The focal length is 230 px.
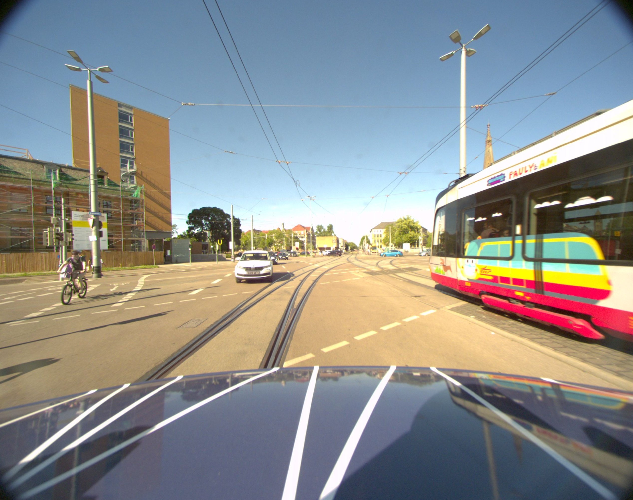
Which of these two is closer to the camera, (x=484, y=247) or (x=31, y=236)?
(x=484, y=247)

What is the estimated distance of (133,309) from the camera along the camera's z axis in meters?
7.21

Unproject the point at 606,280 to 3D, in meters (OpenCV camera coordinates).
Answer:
(3.74, 0.40, 2.92)

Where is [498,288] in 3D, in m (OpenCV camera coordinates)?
(3.70, 0.79, 4.61)

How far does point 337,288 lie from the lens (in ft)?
32.2

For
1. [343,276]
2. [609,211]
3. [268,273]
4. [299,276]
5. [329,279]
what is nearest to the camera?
[609,211]

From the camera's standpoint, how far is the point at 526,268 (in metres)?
4.01

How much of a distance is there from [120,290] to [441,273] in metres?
13.8

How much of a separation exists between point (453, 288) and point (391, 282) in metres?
5.02

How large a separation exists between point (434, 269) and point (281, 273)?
11.5 meters

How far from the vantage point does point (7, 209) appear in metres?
26.3

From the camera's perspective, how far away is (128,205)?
109 ft

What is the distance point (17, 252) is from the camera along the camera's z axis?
26668 millimetres

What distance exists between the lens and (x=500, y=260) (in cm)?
459

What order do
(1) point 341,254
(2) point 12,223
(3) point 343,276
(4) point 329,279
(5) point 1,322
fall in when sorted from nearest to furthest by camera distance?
(5) point 1,322 → (4) point 329,279 → (3) point 343,276 → (2) point 12,223 → (1) point 341,254

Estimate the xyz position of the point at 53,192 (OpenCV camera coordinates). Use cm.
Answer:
(-3322, -724, 2875)

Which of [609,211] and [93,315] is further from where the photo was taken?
[93,315]

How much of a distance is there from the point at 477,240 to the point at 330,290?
5679 mm

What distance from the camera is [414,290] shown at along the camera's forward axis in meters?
8.90

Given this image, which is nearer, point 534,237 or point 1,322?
point 534,237

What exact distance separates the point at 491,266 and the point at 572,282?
4.79 ft

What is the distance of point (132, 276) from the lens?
16800 mm

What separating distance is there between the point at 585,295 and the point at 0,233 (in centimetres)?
4582
